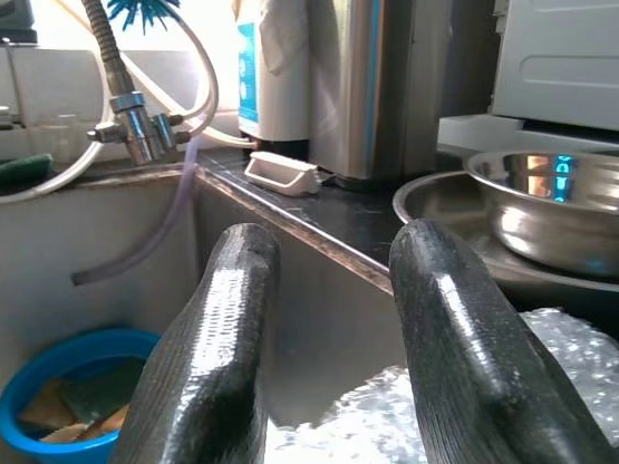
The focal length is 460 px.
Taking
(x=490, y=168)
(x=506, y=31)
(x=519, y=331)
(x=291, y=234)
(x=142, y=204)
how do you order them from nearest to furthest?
(x=519, y=331) → (x=490, y=168) → (x=291, y=234) → (x=142, y=204) → (x=506, y=31)

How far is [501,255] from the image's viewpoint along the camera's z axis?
266 millimetres

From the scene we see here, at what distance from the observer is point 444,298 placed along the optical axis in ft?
0.235

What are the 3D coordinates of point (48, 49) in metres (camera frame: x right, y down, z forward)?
(-0.259, -0.181, 0.433)

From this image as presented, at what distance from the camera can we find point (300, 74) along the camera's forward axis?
0.442m

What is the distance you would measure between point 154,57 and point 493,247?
42.2cm

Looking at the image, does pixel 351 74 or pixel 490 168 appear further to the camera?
pixel 351 74

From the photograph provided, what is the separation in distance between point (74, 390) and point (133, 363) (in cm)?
6.2

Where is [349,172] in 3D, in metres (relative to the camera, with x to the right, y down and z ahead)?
(0.037, -0.055, 0.413)

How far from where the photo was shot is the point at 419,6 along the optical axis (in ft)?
1.235

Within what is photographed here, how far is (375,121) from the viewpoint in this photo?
0.398 m

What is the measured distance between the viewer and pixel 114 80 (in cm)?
31.6

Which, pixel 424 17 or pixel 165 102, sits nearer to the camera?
pixel 424 17

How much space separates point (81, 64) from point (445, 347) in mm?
497

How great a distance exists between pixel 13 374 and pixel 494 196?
50.5 cm

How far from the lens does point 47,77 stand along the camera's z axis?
435 mm

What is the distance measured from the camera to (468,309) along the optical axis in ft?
0.221

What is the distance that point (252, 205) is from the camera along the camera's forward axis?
0.397 metres

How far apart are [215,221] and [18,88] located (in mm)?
228

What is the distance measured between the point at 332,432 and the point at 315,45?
37.7cm

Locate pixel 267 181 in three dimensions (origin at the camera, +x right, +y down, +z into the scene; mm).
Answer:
(-39, -47, 408)

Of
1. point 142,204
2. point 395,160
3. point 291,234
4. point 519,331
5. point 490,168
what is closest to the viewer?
point 519,331

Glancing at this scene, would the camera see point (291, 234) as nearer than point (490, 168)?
No
